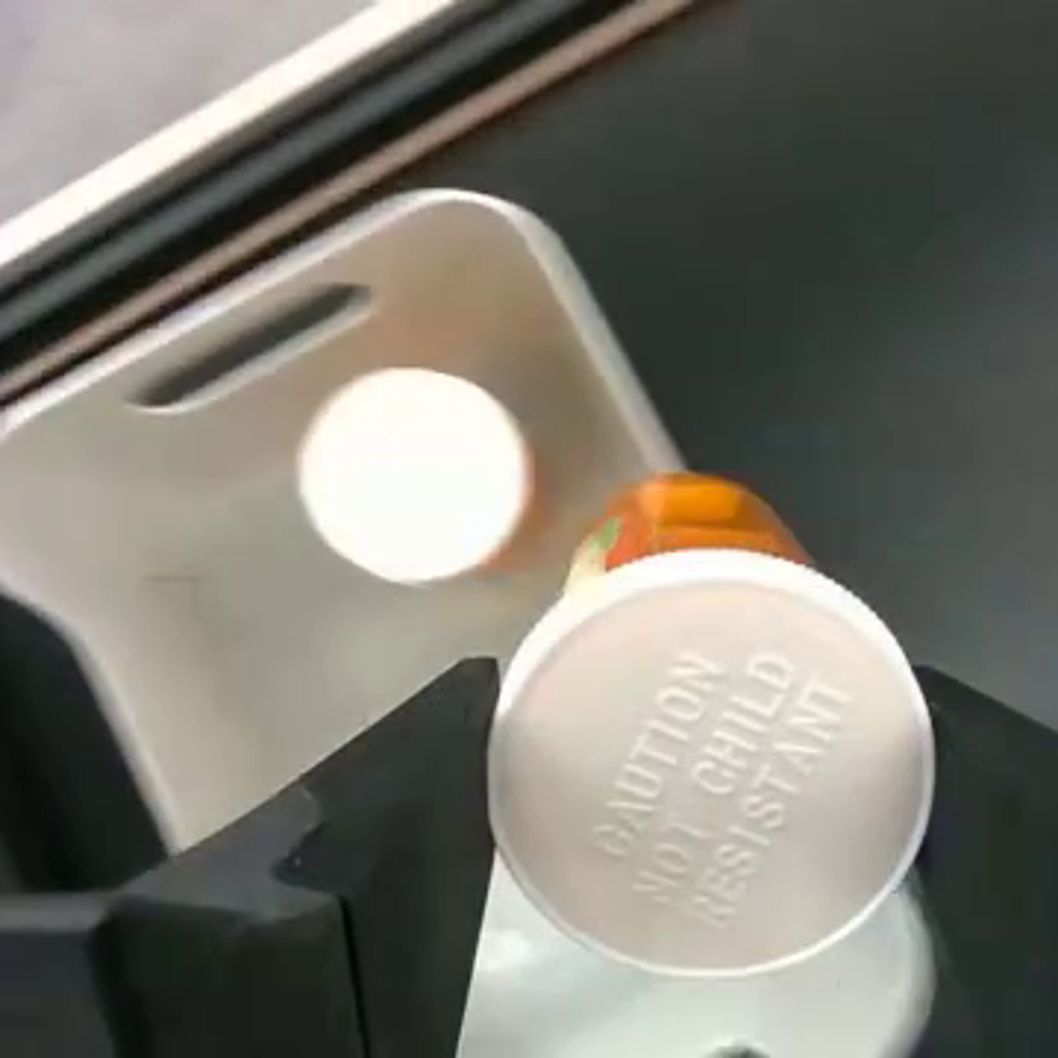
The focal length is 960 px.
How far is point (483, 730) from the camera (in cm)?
9.0
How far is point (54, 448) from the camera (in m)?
0.205
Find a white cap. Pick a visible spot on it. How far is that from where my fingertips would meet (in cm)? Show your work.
Where the fingertips would meet: at (702, 704), depth: about 11.0 cm
White cap: at (712, 721), depth: about 9.0 cm
Ahead = object depth - fingertip depth = 9.0 - 11.0 = -2.0 cm
Right of the fingertips: about -0.1 cm
Down from the fingertips: about -0.2 cm
Distance = sqrt(ahead^2 + right^2 + down^2) = sqrt((-2.0)^2 + (-0.1)^2 + (-0.2)^2) = 2.0 cm
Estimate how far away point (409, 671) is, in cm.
26.7
